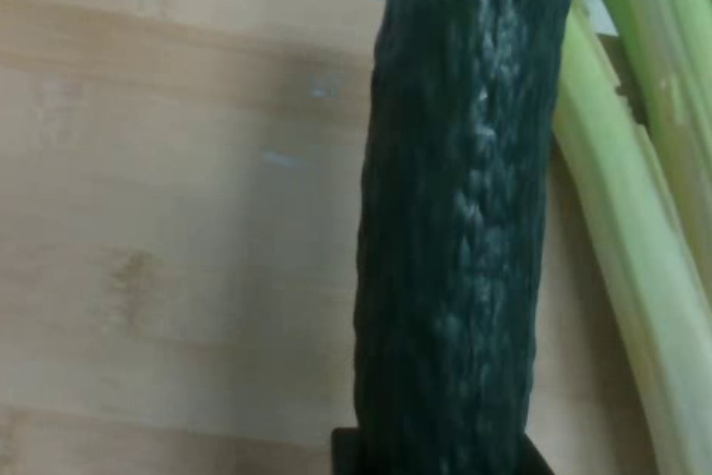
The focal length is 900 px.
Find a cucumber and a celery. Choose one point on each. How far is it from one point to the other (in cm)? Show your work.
Cucumber: pixel (471, 35), depth ≈ 13.8 cm
Celery: pixel (705, 432), depth ≈ 22.4 cm
Difference across the image ≈ 10.3 cm
Depth difference = 22.4 - 13.8 = 8.6 cm
Straight-line distance = sqrt(difference across the image^2 + depth difference^2) = sqrt(10.3^2 + 8.6^2) = 13.4 cm
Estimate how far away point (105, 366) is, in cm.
24.5
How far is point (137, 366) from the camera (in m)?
0.25
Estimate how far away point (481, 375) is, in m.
0.14
